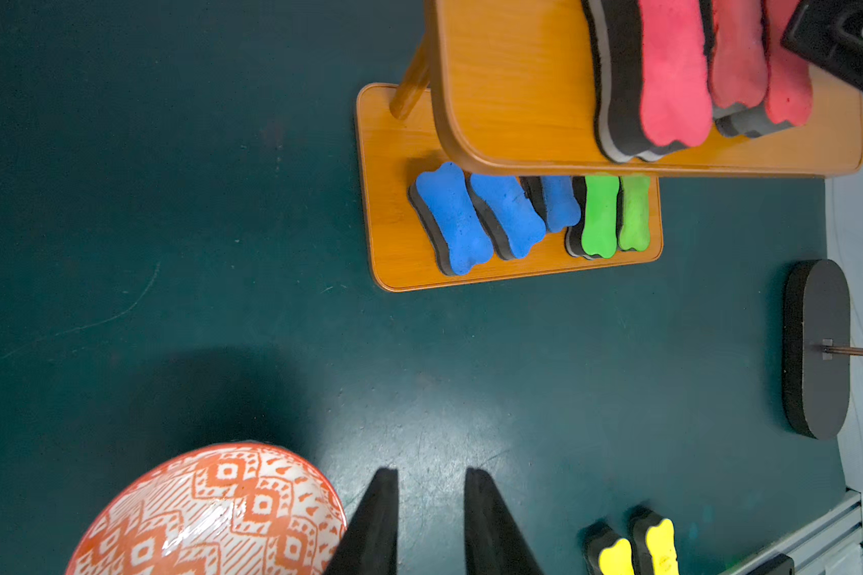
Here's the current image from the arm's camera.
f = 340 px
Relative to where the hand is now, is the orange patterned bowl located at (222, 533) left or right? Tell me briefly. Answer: Should be left.
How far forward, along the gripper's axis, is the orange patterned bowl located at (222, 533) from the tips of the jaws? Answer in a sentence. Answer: That'd be 55 millimeters.
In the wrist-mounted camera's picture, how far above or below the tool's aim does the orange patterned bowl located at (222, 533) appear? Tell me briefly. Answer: 115 millimeters down relative to the gripper axis.
